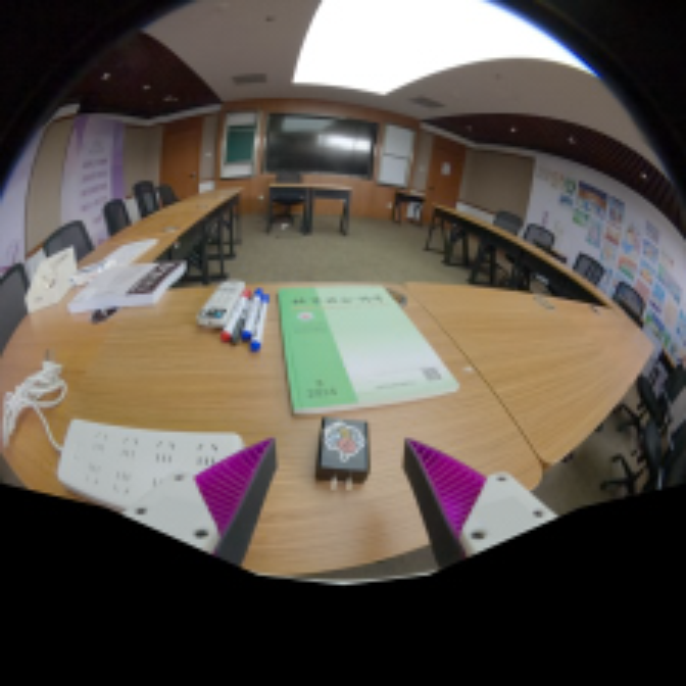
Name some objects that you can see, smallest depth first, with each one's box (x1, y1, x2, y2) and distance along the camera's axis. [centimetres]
white power strip: [459, 472, 557, 557], 6.8 cm
marker box: [315, 416, 371, 484], 21.0 cm
black office chair: [132, 181, 159, 217], 173.5 cm
black office chair: [156, 184, 178, 208], 227.2 cm
black office chair: [505, 224, 554, 291], 268.6 cm
black office chair: [472, 211, 524, 285], 326.2 cm
wooden door: [159, 116, 202, 199], 340.5 cm
black office chair: [266, 172, 306, 230], 364.6 cm
black television screen: [263, 113, 377, 178], 428.1 cm
whiteboard: [383, 126, 413, 156], 453.7 cm
whiteboard: [377, 153, 407, 187], 492.7 cm
wooden door: [426, 138, 466, 217], 549.5 cm

